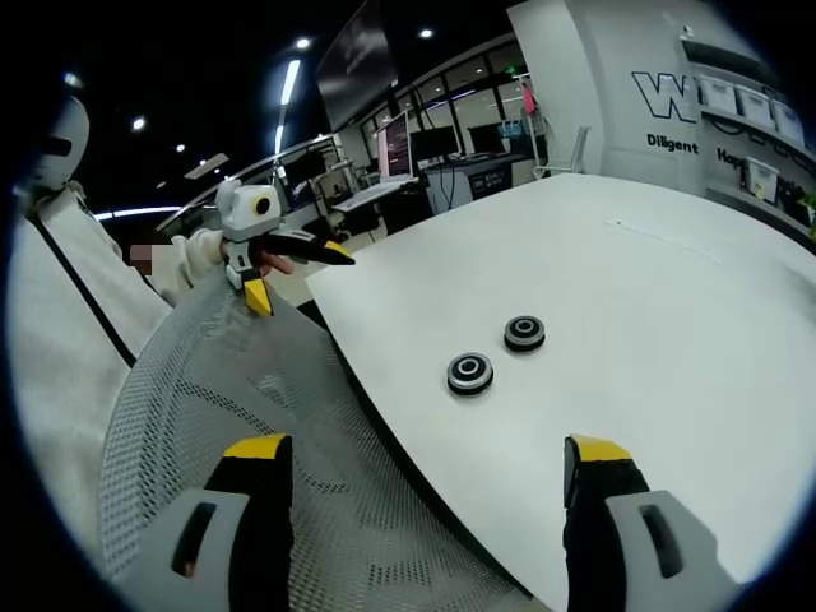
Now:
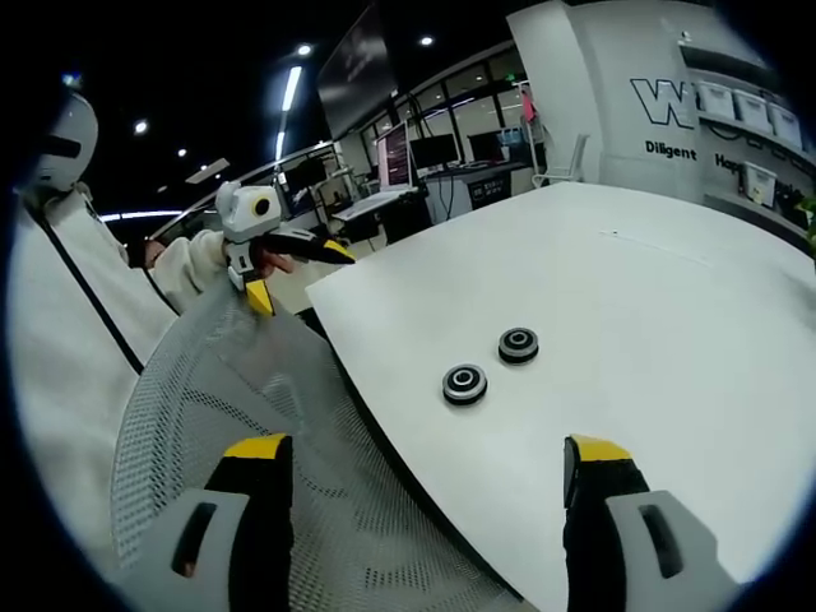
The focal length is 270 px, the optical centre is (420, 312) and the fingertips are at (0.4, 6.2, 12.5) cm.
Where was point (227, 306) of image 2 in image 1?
[224, 304]
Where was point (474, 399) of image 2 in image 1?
[480, 389]
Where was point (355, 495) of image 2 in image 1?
[356, 490]
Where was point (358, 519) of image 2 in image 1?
[361, 516]
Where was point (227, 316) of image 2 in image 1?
[223, 315]
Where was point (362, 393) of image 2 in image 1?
[364, 383]
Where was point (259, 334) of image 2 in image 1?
[257, 332]
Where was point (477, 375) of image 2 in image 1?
[483, 364]
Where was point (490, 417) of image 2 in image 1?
[495, 407]
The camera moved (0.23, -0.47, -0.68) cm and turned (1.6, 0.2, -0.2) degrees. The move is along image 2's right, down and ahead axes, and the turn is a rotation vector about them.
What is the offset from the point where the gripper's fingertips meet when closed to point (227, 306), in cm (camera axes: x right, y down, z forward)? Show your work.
Match in image 1: (224, 304)
Lens distortion: too large to triangulate
Estimated depth ≈ 24.8 cm
Right of the camera ≈ -21.7 cm
Down from the camera ≈ -0.7 cm
Offset = (right, down, depth) − fingertips = (-21.7, -0.7, 24.8) − (0.4, 6.2, 12.5) = (-22.1, -6.9, 12.3) cm
Between the fingers? no
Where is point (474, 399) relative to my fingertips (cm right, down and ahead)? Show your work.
Match in image 1: (480, 389)
Lens distortion: small
Corrected for the turn = (480, 389) rotated by (-1.6, -0.2, 0.2) degrees = (479, 397)
Disparity in x = 479 − 474 = 5 px, too small to triangulate
Estimated depth ≈ 23.7 cm
Right of the camera ≈ 5.0 cm
Down from the camera ≈ 8.0 cm
Offset = (right, down, depth) − fingertips = (5.0, 8.0, 23.7) − (0.4, 6.2, 12.5) = (4.6, 1.8, 11.2) cm
Between the fingers? no
